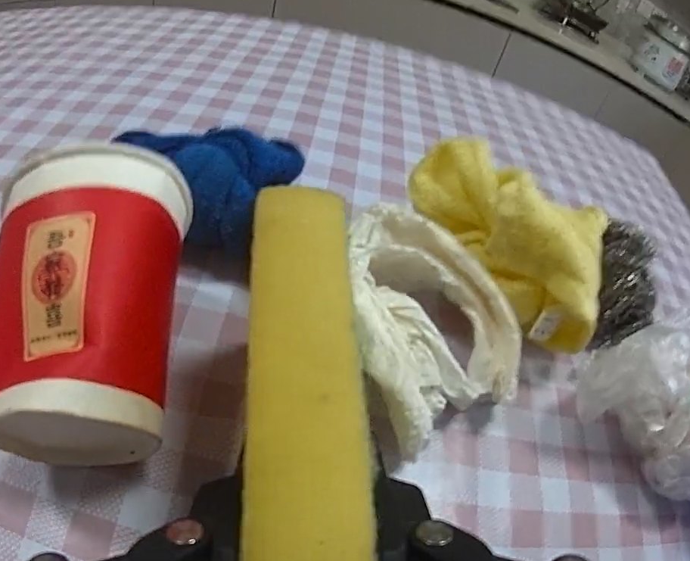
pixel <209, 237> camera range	174 millimetres.
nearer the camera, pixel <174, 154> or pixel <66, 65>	Pixel <174, 154>.
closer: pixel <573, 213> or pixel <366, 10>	Pixel <573, 213>.
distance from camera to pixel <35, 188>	113 millimetres.
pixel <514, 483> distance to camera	154 millimetres.
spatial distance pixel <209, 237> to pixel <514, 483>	151 millimetres.
